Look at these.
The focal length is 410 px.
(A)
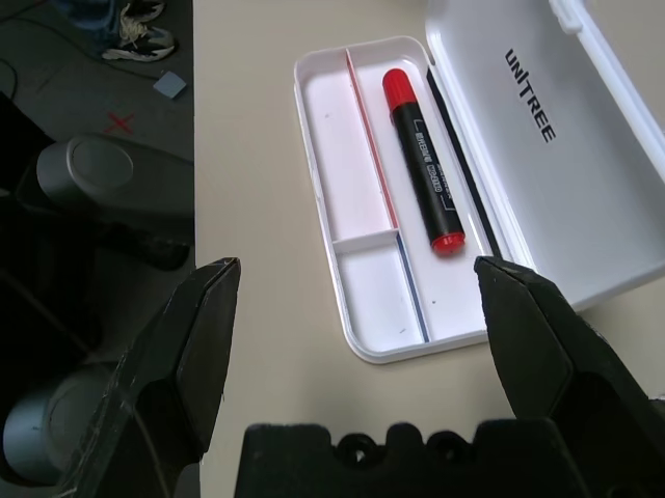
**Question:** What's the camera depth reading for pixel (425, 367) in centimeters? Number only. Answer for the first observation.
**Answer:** 20.1

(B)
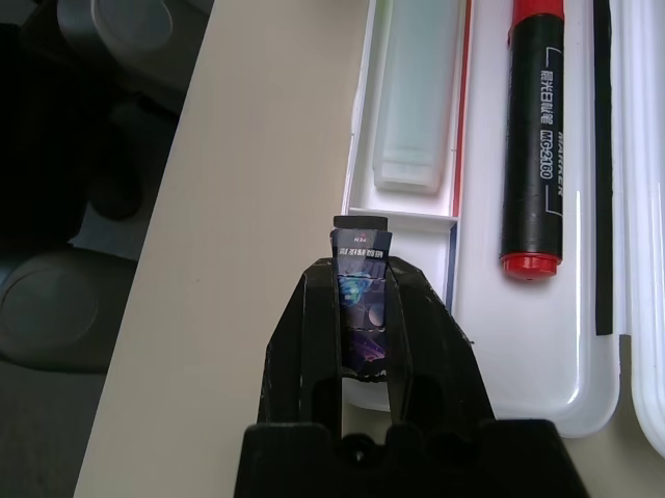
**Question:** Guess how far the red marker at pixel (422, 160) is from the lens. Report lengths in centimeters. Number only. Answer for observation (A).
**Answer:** 22.9

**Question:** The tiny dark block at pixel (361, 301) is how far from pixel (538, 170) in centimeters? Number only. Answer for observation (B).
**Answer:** 7.6

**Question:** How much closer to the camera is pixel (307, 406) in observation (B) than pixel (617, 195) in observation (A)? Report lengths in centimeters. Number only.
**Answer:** 7.4

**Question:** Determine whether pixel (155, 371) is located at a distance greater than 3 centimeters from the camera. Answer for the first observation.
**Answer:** yes

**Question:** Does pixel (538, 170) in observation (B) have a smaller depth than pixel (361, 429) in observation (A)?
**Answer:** yes

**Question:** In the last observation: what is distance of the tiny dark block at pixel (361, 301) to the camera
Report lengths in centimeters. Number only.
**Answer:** 10.6

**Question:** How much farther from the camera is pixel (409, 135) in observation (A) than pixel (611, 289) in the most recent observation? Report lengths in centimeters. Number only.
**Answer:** 11.1

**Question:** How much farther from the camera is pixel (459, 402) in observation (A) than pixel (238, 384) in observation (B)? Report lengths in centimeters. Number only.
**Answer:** 5.3

